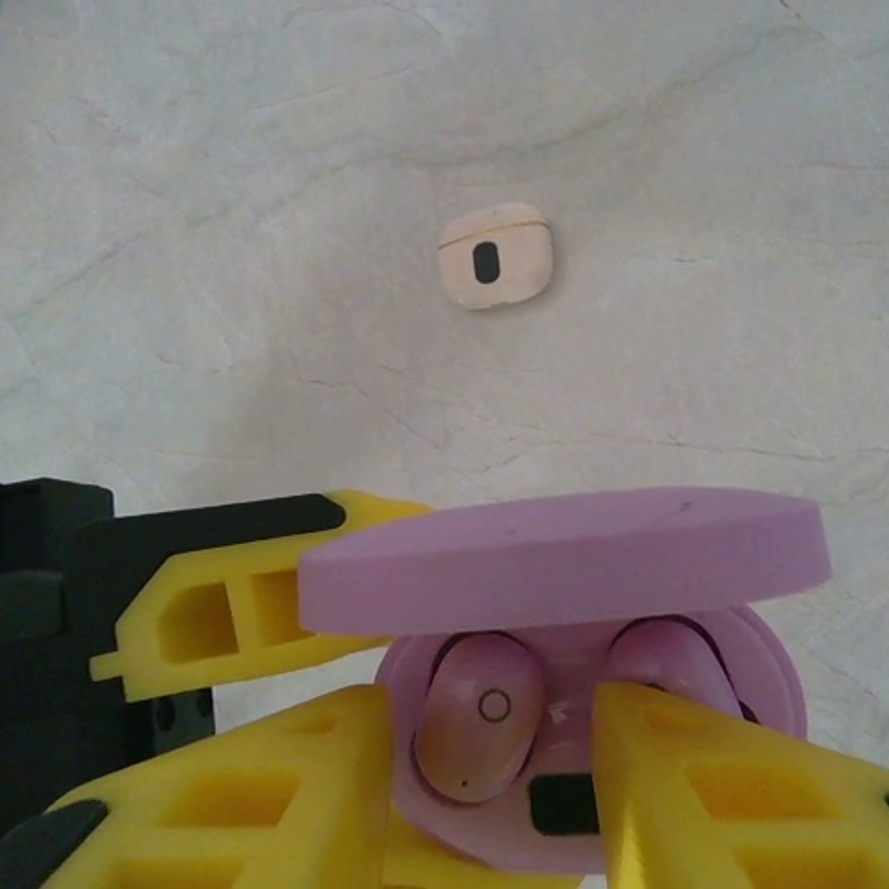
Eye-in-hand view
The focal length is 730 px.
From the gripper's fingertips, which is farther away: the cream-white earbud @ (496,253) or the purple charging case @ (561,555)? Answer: cream-white earbud
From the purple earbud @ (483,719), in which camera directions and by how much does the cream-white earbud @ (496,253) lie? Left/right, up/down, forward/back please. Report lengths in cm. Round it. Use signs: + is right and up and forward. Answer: (1, 12, 23)
